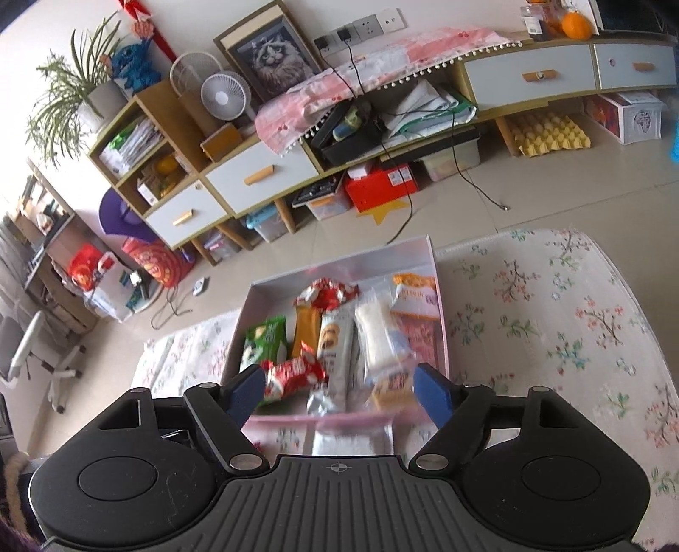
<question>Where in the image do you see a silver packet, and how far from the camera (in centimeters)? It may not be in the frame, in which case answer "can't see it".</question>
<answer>(352, 440), 26cm</answer>
